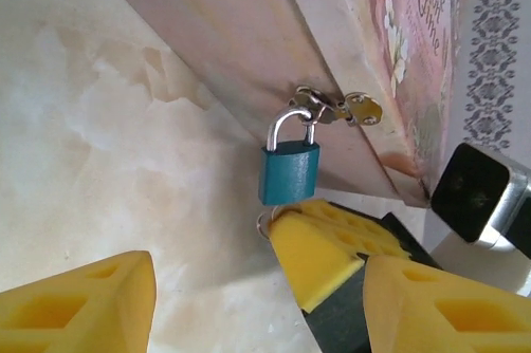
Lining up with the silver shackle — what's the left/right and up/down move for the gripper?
1.3 centimetres right, 0.4 centimetres up

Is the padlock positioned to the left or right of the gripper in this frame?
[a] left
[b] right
[b] right

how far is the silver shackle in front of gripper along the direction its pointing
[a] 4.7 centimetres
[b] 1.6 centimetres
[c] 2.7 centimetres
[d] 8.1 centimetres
[d] 8.1 centimetres

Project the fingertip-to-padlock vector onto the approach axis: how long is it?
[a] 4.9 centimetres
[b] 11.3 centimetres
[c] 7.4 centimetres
[c] 7.4 centimetres

